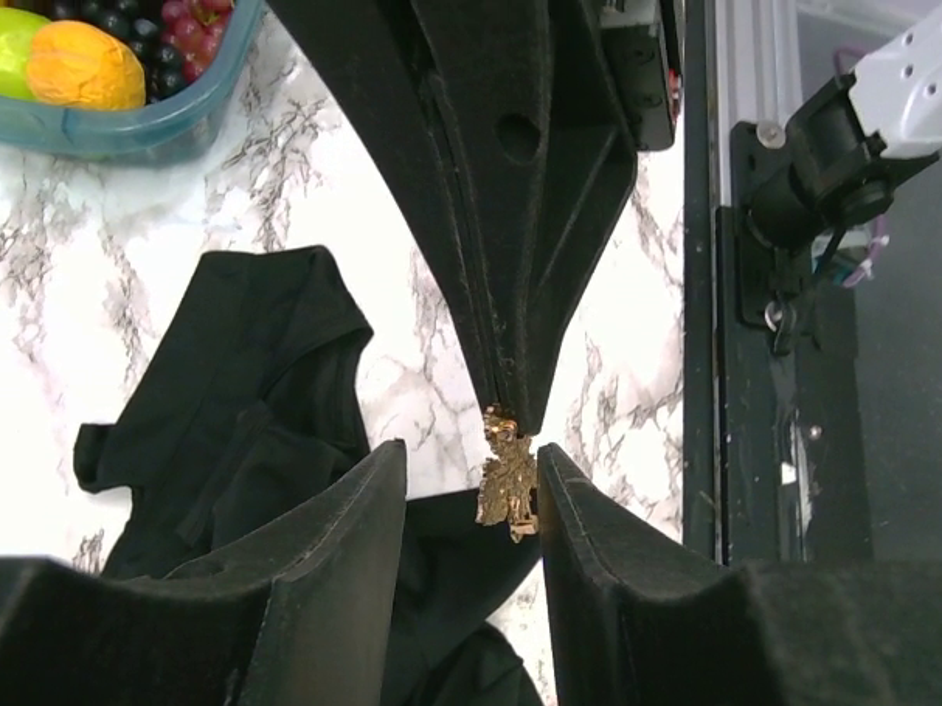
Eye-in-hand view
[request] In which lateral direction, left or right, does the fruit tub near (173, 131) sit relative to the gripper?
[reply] left
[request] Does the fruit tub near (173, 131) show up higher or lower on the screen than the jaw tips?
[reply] higher
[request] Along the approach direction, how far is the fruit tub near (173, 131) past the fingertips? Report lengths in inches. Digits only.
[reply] 10.1
